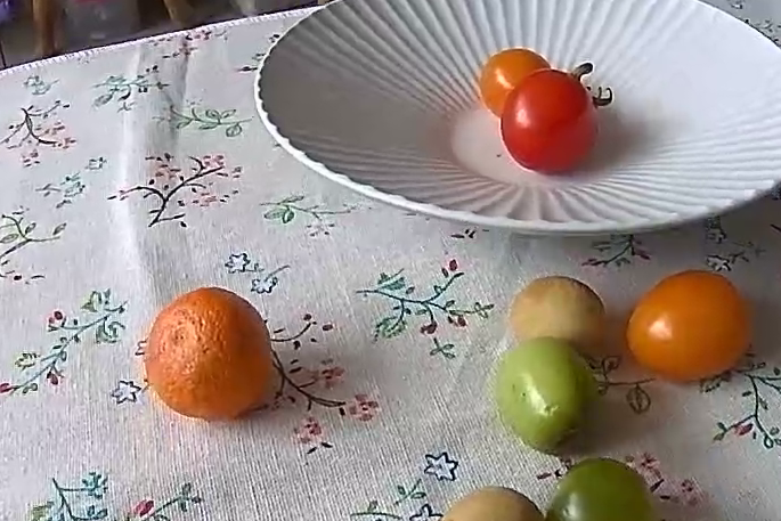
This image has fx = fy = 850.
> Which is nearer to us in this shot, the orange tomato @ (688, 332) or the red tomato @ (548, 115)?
the orange tomato
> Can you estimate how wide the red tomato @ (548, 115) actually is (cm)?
3.3 cm
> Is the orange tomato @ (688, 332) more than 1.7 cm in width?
yep
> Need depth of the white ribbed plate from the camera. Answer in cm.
32.3 cm
